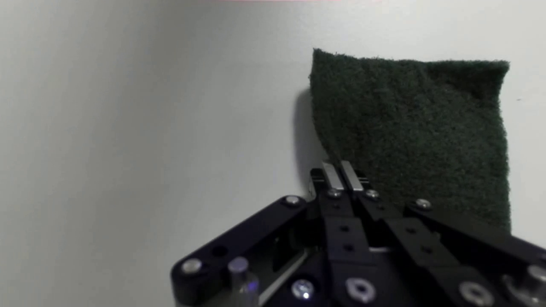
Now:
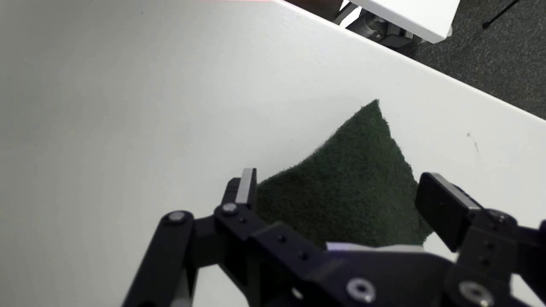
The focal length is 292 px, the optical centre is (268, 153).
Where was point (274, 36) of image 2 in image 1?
out of view
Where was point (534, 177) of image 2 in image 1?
out of view
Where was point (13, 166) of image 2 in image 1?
[156, 187]
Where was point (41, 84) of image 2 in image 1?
[163, 96]
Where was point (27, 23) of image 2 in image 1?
[138, 40]
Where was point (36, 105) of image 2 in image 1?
[164, 119]
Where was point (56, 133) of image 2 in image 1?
[188, 142]
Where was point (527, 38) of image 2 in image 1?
out of view
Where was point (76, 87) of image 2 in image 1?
[196, 89]
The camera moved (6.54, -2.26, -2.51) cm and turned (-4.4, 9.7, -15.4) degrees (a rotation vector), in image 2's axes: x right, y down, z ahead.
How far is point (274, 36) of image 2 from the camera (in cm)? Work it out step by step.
In image 1: out of view, so can't triangulate
Depth ≈ 21.1 cm
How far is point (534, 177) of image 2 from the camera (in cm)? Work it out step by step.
In image 1: out of view, so can't triangulate
Depth ≈ 26.3 cm
